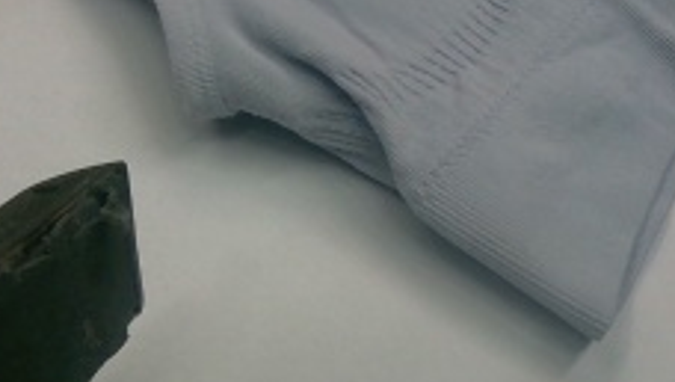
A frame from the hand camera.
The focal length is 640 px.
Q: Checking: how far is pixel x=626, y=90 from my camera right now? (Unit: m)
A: 0.214 metres
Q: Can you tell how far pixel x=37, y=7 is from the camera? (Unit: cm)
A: 27.6 centimetres
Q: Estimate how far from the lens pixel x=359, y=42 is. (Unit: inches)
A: 8.0 inches
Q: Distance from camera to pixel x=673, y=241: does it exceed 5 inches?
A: Yes
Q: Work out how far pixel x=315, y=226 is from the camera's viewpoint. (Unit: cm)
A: 19.2 centimetres
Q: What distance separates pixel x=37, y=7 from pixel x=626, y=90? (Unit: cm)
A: 23.7 centimetres
